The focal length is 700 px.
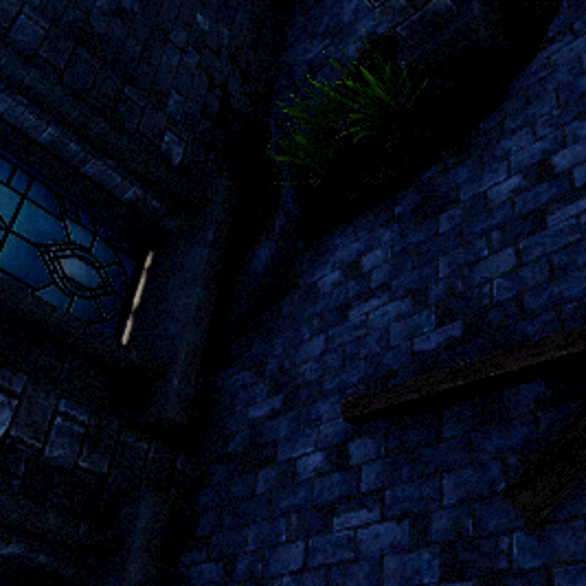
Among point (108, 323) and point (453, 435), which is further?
point (108, 323)

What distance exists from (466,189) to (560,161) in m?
0.68

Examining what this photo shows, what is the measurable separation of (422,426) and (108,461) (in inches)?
85.0

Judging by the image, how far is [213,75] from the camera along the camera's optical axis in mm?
7441

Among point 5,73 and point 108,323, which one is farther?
point 108,323

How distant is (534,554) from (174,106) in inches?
206

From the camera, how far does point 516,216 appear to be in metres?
4.22

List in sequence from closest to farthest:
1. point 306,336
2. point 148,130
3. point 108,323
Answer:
point 306,336 < point 108,323 < point 148,130

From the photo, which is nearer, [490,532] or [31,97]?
[490,532]

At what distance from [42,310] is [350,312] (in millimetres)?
2051

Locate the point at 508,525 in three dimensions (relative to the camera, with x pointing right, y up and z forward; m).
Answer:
(1.00, -1.08, 3.19)

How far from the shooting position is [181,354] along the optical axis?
512cm

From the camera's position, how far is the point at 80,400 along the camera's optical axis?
4.80m

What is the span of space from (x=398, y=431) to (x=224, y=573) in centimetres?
152

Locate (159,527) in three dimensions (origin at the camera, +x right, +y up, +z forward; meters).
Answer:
(-0.85, -1.50, 4.41)

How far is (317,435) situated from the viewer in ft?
14.7

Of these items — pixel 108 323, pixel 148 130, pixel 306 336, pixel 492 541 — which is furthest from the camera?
pixel 148 130

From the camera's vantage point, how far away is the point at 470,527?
10.9ft

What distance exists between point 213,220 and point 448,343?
2.62 meters

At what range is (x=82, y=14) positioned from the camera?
250 inches

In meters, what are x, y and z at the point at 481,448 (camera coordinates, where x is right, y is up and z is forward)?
(0.96, -0.80, 3.52)

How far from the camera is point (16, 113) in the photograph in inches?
213

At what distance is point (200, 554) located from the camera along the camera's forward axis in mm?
4723
